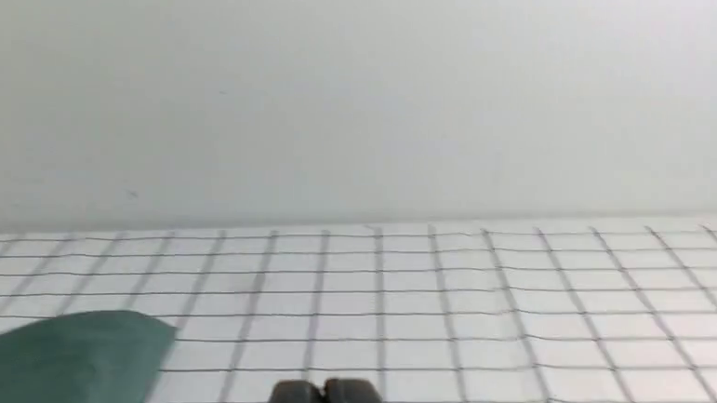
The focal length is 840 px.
the point at x=609, y=133 depth (from camera): 72.8 cm.
the point at x=146, y=196 vs the point at x=243, y=355 depth delta: 22.4 cm.
the point at x=60, y=66 / the point at x=146, y=196 distance: 13.6 cm.
closer to viewer the point at x=564, y=382 vs the point at x=60, y=66: The point at x=564, y=382.
sensor-to-point at x=35, y=311 distance: 60.4 cm.
the point at x=157, y=244 camera depth: 72.5 cm.
the point at x=564, y=382 / the point at x=243, y=355 distance: 19.6 cm.
